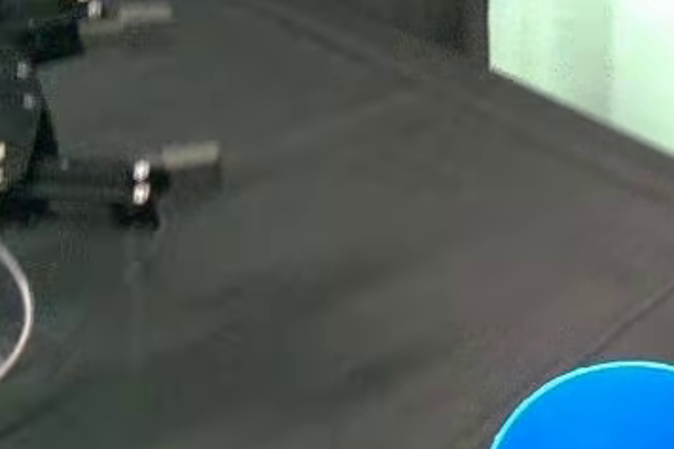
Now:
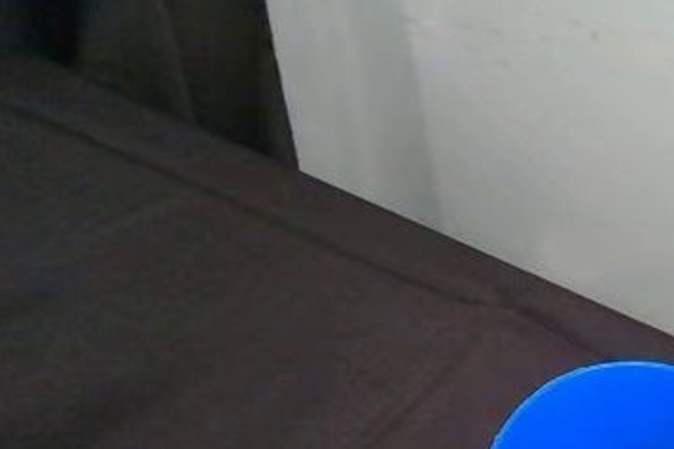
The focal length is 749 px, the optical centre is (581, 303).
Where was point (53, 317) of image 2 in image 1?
[300, 185]
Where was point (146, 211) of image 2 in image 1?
[378, 103]
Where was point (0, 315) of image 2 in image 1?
[253, 178]
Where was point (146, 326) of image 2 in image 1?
[387, 203]
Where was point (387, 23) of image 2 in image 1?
out of view
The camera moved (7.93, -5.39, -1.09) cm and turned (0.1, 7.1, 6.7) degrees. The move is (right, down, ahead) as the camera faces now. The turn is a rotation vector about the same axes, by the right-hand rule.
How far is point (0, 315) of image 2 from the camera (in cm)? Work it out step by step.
In image 1: (253, 178)
Lens distortion: too large to triangulate
Estimated depth: about 42.7 cm
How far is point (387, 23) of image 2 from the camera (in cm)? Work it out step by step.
In image 1: out of view, so can't triangulate
Estimated depth: about 79.9 cm
